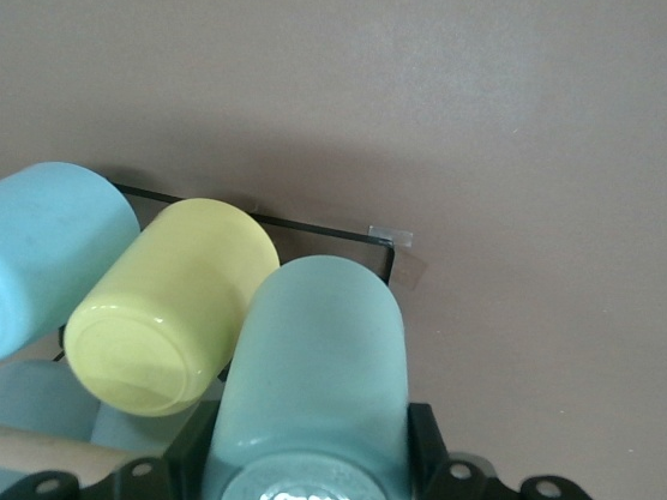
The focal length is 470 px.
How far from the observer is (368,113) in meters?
0.297

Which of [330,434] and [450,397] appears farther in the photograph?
[450,397]

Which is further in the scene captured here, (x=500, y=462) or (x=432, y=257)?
(x=500, y=462)

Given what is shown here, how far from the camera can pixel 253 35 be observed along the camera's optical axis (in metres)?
0.288

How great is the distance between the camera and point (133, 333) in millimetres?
169

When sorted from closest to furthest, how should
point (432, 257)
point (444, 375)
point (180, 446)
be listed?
point (180, 446) → point (432, 257) → point (444, 375)

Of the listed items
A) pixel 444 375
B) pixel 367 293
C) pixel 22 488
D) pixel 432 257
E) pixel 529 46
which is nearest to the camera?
pixel 22 488

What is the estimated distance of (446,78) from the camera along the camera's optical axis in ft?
0.944

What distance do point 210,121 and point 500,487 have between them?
270 mm

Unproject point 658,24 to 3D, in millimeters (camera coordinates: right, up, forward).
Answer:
(194, 135, 270)

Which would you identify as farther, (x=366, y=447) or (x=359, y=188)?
(x=359, y=188)

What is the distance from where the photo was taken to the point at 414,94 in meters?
0.292

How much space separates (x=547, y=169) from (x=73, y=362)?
0.285 meters

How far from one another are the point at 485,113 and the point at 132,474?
27.1 centimetres

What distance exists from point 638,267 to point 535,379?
0.359 feet

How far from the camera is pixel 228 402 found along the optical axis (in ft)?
0.445

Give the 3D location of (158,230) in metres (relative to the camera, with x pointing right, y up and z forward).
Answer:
(-0.076, 0.008, 0.206)

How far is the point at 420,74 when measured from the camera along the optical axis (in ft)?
0.945

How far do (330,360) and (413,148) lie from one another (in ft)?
0.648

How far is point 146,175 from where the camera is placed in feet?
1.044

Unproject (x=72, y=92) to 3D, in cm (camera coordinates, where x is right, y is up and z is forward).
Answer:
(-16.9, 10.2, 30.5)

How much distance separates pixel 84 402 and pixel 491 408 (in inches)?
11.05

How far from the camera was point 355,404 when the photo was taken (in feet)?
0.416
